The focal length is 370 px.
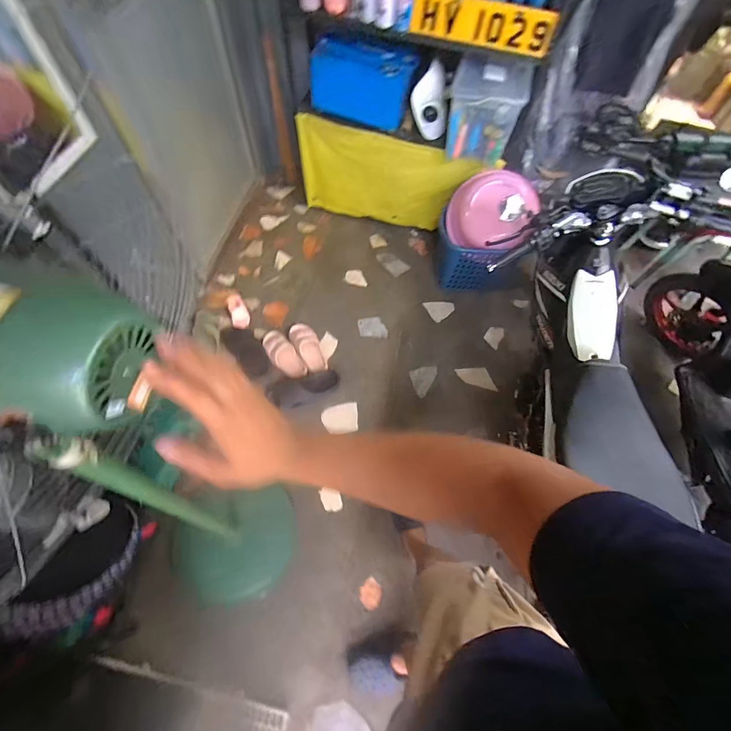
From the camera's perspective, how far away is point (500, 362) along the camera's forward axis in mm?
1698

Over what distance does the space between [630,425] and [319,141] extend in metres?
1.758

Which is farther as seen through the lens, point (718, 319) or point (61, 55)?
point (718, 319)

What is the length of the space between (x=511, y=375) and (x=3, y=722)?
1742 mm

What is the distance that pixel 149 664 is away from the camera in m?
1.152

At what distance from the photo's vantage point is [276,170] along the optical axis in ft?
7.364

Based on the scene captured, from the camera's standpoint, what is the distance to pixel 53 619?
2.583 ft

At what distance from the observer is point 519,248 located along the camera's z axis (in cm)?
112.4

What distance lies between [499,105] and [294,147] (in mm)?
1124

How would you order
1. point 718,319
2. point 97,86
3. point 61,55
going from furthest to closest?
point 718,319
point 97,86
point 61,55

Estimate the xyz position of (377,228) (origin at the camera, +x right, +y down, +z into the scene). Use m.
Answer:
(0.067, -0.776, 2.091)

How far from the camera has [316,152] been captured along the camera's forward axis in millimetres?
1843

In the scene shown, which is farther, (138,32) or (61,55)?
(138,32)

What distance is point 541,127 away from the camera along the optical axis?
1628 mm

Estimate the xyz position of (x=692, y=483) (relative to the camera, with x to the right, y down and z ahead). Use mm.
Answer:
(1151, 415, 1300)

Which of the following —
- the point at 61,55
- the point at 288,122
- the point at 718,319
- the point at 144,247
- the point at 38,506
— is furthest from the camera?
the point at 288,122

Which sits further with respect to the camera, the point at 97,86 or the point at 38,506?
the point at 97,86

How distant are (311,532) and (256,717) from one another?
50.9 centimetres

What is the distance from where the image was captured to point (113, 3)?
104.1cm

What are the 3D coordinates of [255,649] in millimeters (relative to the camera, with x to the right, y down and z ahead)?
(-358, 927, 1204)

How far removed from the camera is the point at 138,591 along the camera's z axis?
118.8cm

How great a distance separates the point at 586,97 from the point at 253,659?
243.1 centimetres

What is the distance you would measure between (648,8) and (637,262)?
4.012 feet
